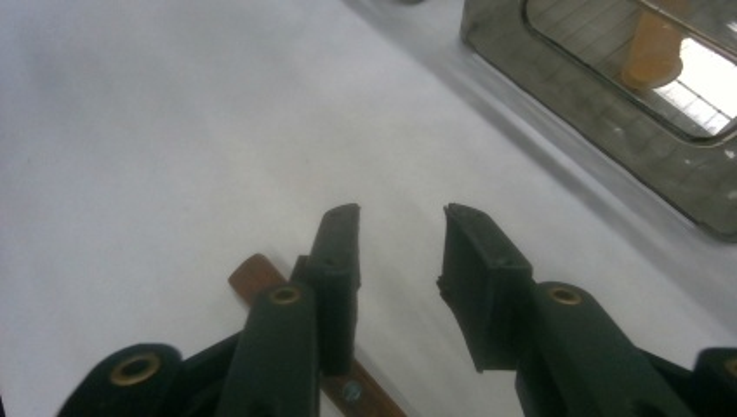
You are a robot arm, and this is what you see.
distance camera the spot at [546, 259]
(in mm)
Around 146 mm
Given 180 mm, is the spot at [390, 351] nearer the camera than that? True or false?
True
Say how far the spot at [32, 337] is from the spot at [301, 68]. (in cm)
Around 16.4 cm
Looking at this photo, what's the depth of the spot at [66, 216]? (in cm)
Around 16.8 cm
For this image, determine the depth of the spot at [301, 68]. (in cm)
Around 19.6 cm
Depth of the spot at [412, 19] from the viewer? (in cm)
Around 20.5 cm
